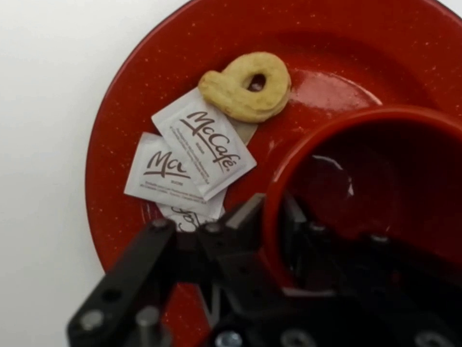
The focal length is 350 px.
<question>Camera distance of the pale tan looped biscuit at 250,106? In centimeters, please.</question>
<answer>21.4 centimeters</answer>
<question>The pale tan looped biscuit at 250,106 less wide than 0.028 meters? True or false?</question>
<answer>false</answer>
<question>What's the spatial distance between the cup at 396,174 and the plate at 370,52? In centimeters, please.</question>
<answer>7.4 centimeters</answer>
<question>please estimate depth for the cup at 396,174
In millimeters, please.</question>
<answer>201 millimeters</answer>
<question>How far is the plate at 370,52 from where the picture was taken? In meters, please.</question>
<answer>0.212 meters</answer>
